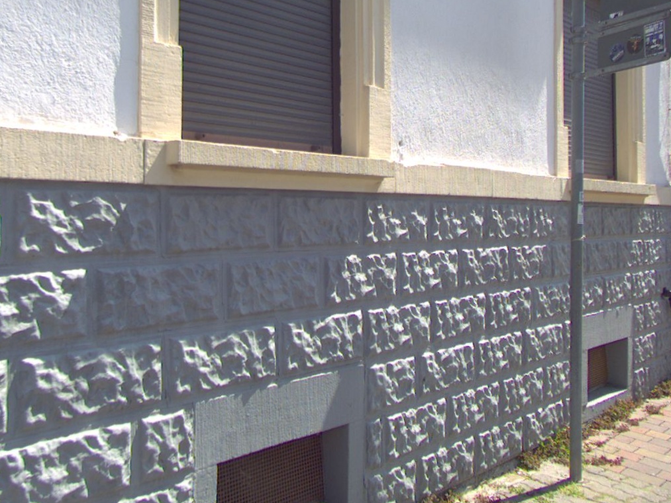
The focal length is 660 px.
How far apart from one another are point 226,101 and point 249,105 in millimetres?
100

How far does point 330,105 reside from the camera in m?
2.90

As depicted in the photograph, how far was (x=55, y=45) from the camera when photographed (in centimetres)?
186

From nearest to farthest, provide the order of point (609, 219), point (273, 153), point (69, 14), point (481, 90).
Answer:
point (69, 14), point (273, 153), point (481, 90), point (609, 219)

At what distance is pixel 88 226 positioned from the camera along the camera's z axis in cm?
189

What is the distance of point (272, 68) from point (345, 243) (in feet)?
2.51

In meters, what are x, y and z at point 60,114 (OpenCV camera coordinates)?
(-0.82, -0.39, 1.85)

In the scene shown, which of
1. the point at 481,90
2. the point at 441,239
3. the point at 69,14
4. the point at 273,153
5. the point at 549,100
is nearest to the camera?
the point at 69,14

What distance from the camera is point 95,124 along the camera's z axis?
6.40ft

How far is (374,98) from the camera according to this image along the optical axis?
9.69 feet

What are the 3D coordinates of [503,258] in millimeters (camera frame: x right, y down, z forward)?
(888, 28, 3740)

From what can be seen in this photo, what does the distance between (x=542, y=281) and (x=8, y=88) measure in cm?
323

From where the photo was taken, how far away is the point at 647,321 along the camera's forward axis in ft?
29.9

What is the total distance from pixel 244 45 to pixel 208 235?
2.62 ft

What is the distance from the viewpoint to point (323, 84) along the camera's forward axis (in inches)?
114

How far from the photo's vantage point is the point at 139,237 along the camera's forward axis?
2.02m

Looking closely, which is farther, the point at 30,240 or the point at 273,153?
the point at 273,153

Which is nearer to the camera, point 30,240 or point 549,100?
point 30,240

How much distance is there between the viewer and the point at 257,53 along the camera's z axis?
8.46ft

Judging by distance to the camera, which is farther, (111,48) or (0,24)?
(111,48)

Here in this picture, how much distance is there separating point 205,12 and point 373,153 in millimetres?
992

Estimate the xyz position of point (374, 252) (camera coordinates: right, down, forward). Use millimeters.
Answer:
(161, 0, 2927)

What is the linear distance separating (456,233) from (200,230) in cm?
159
